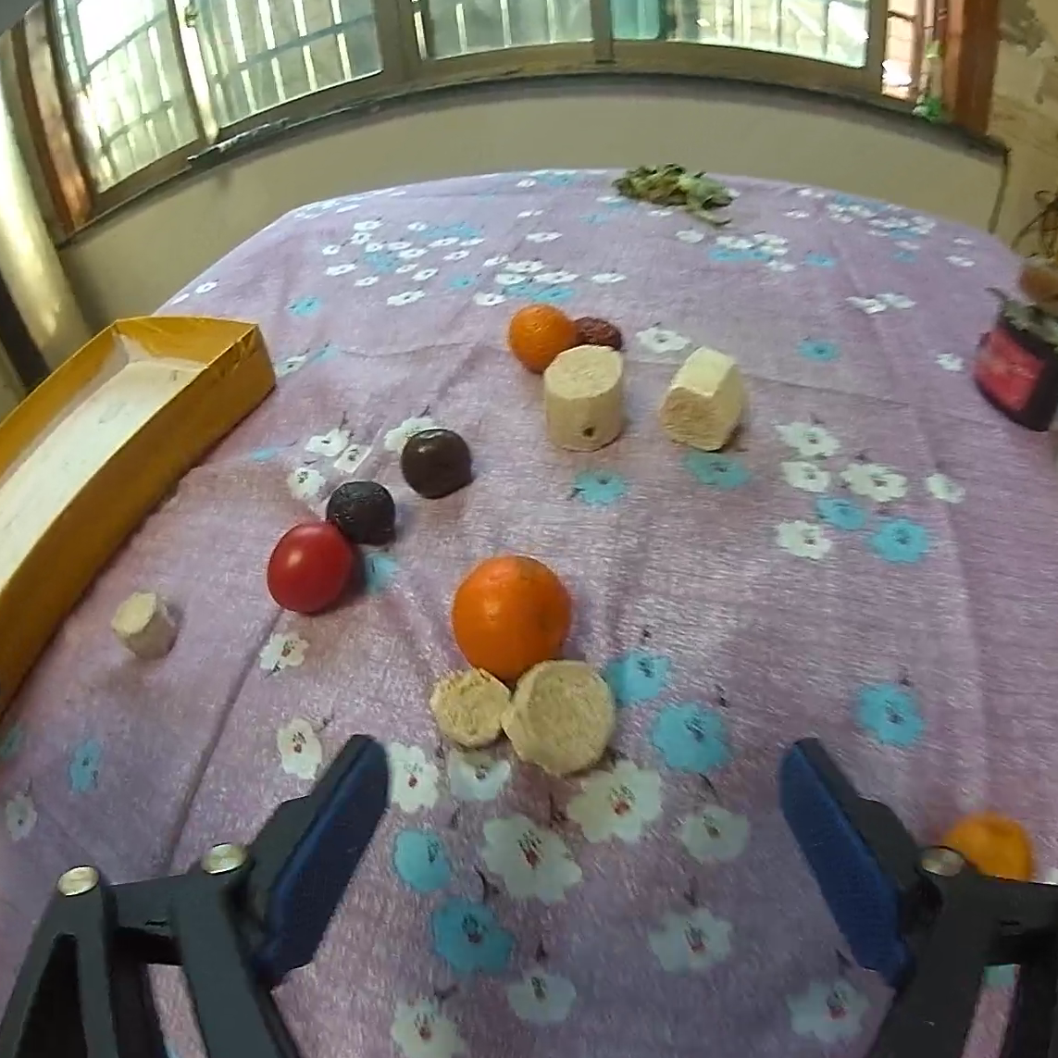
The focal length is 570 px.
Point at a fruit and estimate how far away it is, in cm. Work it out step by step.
Position in the image: (509, 611)
Edges: (457, 644), (562, 585)
Apparent size = √((562 - 457)² + (644 - 585)²) = 120 px
Real size ≈ 3.4 cm
Depth = focal length × real size / apparent size = 570 × 3.4 / 120 = 16.1 cm
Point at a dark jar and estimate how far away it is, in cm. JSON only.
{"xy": [1024, 373], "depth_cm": 21.6}
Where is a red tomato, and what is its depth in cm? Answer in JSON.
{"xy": [308, 569], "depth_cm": 17.4}
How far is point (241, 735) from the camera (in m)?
0.16
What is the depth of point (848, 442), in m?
0.23
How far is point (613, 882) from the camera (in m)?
0.13
